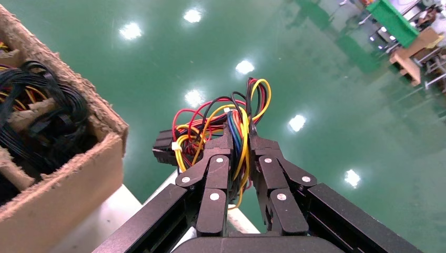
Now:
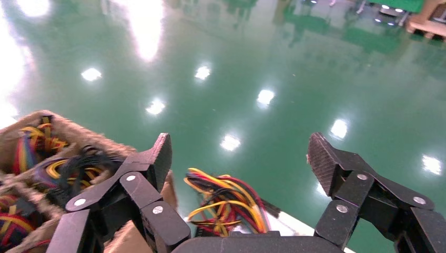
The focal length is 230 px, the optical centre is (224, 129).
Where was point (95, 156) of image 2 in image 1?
[41, 78]
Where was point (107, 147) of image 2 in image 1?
[59, 71]
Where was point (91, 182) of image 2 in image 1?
[29, 106]
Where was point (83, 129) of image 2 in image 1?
[34, 38]
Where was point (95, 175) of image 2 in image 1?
[36, 99]
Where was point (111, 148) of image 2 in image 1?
[64, 75]
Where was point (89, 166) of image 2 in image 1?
[32, 86]
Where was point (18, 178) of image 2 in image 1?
out of view
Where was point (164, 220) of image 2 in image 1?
on the gripper
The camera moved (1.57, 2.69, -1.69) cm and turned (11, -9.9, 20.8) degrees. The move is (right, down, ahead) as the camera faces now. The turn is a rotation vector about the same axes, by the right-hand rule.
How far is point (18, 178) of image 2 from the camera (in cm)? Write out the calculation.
Same point in image 1: out of view, so can't triangulate
Depth ≈ 29.6 cm
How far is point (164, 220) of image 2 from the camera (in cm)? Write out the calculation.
Same point in image 1: it moves with the camera, so can't triangulate
Depth ≈ 7.8 cm
